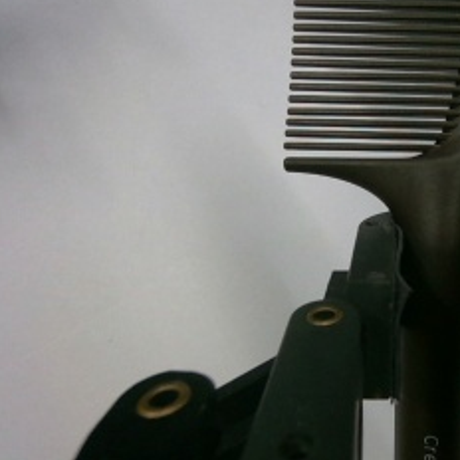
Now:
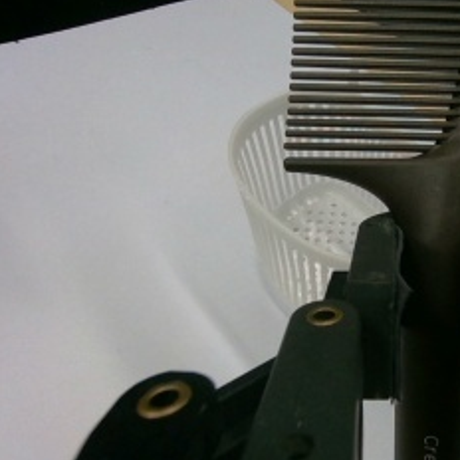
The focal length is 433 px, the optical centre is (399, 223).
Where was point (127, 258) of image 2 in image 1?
[262, 31]
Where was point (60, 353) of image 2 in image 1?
[209, 104]
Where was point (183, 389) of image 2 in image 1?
on the gripper
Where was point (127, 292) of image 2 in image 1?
[265, 59]
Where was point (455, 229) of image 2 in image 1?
on the gripper
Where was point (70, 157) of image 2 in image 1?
out of view
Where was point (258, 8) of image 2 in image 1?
out of view
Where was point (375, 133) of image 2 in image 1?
moved
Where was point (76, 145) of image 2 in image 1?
out of view
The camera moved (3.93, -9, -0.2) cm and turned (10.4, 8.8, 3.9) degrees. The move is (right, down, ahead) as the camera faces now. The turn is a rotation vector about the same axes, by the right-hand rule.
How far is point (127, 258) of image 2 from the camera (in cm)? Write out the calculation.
In image 1: (262, 31)
Lens distortion: small
Corrected for the turn = (262, 31) rotated by (-10.4, -8.8, -3.9) degrees = (185, 122)
Parallax in y = 122 − 258 = -136 px
Pixels from centre = 122 − 223 = -101 px
Depth = (focal length × move down − pixels from centre × move ahead) / parallax = (433 × (-9) − (-101) × (-0.2)) / (-136) = (-3897 − 20.2) / (-136) = -3917.2 / (-136) = 28.8 cm
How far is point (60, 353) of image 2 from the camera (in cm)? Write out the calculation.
In image 1: (209, 104)
Lens distortion: small
Corrected for the turn = (209, 104) rotated by (-10.4, -8.8, -3.9) degrees = (125, 195)
Parallax in y = 195 − 353 = -158 px
Pixels from centre = 195 − 223 = -28 px
Depth = (focal length × move down − pixels from centre × move ahead) / parallax = (433 × (-9) − (-28) × (-0.2)) / (-158) = (-3897 − 5.6) / (-158) = -3902.6 / (-158) = 24.7 cm
